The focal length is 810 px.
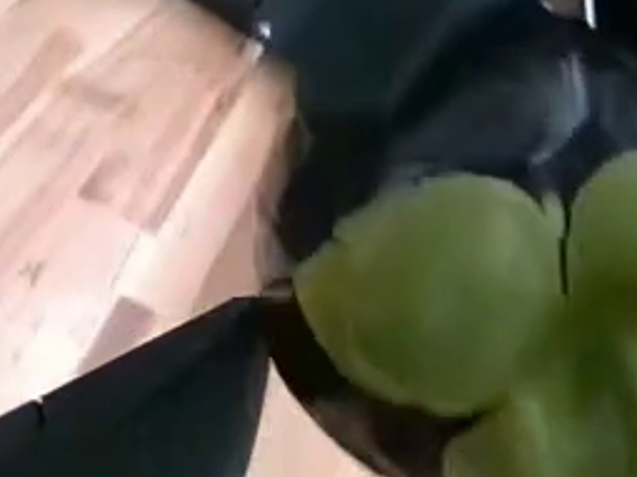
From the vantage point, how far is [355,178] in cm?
9.0

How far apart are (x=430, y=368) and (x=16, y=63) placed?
1.387ft

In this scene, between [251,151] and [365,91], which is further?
[251,151]

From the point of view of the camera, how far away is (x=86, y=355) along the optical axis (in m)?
0.388

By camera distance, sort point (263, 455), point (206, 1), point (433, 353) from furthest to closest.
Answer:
1. point (206, 1)
2. point (263, 455)
3. point (433, 353)

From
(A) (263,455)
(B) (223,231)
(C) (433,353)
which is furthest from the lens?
(B) (223,231)

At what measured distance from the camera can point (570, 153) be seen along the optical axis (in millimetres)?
83

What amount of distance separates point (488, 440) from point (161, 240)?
0.365 m

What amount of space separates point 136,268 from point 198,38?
17.6 centimetres

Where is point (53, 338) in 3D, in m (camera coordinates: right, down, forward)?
(-0.112, 0.043, 0.385)

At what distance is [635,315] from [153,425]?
4.9 cm

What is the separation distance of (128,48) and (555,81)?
0.442 meters

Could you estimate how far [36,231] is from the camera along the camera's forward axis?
0.409 meters

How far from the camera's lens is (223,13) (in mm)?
541

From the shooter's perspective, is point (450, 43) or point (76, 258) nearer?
point (450, 43)

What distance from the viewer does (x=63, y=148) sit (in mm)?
441

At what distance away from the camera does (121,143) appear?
1.502 ft

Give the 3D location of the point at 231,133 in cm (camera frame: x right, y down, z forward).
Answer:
(-4.9, -6.3, 49.6)

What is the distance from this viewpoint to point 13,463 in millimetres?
69

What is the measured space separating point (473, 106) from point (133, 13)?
1.512 ft

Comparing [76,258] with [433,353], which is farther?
[76,258]

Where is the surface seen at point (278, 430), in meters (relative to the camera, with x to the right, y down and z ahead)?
(-0.017, 0.092, 0.407)

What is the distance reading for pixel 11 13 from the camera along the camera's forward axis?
472mm
